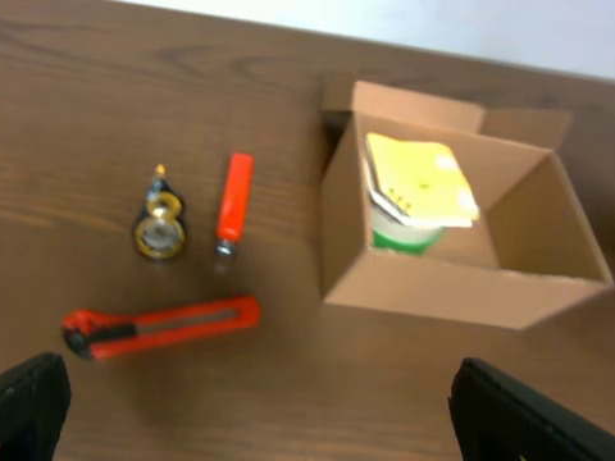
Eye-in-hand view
1. Advance the TCP 100 mm along its approach direction: would it remain short of the box at [532, 251]?
a: Yes b: No
a
2. How far does the box at [532, 251] sit to either side of the jaws?
a: 247 mm to the right b: 247 mm to the left
a
